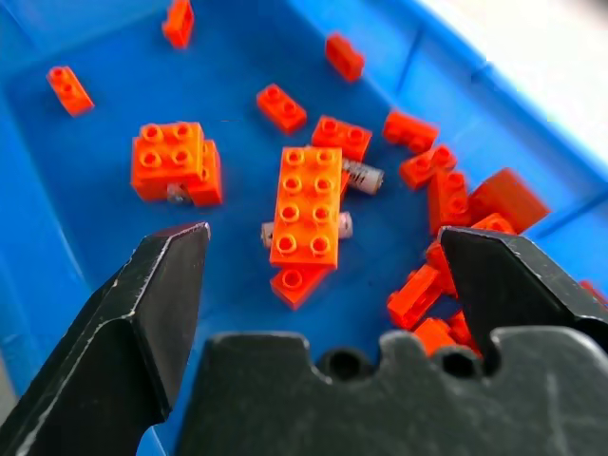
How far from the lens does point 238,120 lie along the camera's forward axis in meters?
0.236

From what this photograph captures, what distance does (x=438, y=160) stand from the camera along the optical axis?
207 mm

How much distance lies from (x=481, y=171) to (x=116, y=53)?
251mm

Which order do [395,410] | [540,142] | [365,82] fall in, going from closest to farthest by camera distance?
[395,410] < [540,142] < [365,82]

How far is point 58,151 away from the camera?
0.227m

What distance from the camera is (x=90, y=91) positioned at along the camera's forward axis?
0.246m

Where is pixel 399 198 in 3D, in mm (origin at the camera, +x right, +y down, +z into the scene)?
(56, -16, 210)

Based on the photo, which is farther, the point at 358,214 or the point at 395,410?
the point at 358,214

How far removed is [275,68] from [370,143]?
0.087 meters

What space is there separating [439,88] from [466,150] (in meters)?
0.036

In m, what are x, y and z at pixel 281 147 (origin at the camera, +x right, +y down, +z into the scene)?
(-0.011, -0.048, 0.226)

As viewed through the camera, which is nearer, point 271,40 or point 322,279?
point 322,279

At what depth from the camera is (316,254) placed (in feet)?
0.543

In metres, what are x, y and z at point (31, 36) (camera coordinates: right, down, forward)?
(-0.175, -0.125, 0.243)

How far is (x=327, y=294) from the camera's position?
186 mm

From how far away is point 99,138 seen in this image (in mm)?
231

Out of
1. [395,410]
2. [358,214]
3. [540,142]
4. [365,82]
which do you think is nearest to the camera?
[395,410]

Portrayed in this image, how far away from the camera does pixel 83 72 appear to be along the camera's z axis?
0.829 feet

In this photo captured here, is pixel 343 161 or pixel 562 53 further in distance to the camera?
pixel 562 53

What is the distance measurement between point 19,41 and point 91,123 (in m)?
0.075

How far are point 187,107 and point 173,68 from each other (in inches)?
1.48

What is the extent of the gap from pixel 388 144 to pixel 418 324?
0.354ft

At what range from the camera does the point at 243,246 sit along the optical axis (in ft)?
0.648
